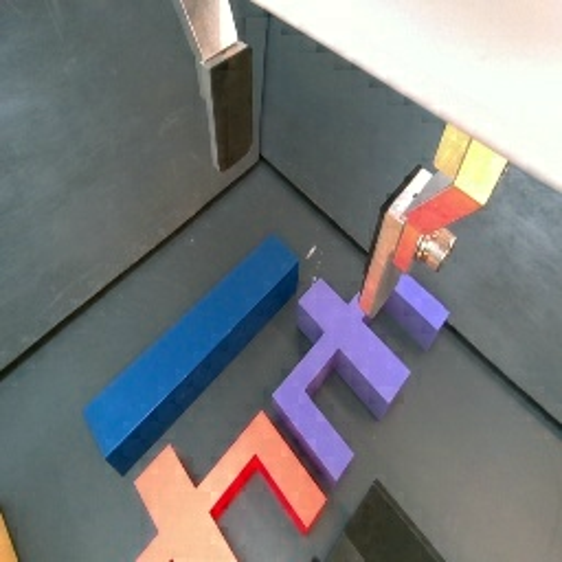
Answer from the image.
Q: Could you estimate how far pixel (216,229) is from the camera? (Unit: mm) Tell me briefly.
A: 391 millimeters or so.
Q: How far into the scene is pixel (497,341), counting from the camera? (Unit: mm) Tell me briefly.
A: About 304 millimeters from the camera.
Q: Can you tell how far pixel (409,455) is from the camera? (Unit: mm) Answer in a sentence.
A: The depth is 277 millimeters.
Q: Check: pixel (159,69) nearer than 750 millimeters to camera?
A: Yes
